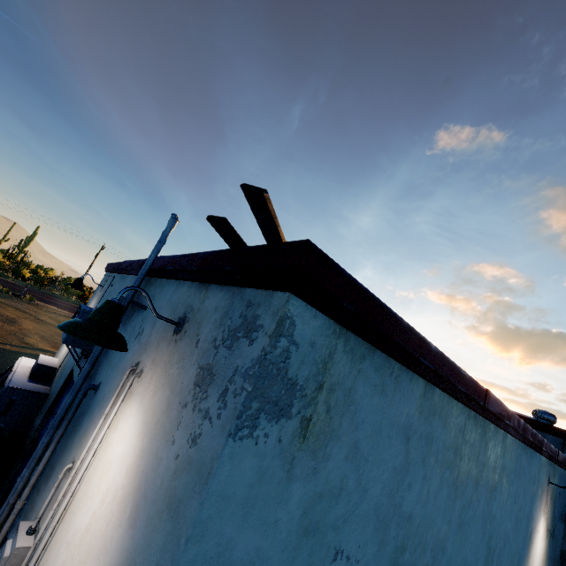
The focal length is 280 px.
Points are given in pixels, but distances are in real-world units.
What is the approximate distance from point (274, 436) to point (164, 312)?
1795 mm

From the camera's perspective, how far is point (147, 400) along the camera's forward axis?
2.08 metres

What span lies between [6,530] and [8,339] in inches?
555

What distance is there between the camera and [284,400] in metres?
1.47

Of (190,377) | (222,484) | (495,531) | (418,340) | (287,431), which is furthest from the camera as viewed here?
(495,531)

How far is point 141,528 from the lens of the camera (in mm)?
1421

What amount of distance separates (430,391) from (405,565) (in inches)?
55.6

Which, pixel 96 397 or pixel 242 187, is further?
pixel 96 397

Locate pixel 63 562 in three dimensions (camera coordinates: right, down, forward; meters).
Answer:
(-1.42, 1.81, 1.83)

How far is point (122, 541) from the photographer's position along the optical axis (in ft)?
4.85

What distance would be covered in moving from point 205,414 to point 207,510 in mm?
402

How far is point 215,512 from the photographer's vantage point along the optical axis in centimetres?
126

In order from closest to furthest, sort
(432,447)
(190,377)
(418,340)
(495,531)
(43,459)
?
1. (190,377)
2. (418,340)
3. (432,447)
4. (43,459)
5. (495,531)

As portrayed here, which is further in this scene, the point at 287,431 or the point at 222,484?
the point at 287,431

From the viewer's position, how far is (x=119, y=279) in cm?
579

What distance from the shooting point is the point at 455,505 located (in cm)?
291

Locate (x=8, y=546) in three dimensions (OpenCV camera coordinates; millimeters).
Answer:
(-2272, 2177, 2342)

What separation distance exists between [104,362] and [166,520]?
8.99 ft

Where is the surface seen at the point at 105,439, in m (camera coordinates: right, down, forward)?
(-1.44, 1.27, 2.30)

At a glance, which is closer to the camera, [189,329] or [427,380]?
[189,329]

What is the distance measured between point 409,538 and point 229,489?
80.3 inches

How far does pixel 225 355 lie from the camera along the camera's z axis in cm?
162

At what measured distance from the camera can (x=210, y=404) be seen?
1493 millimetres
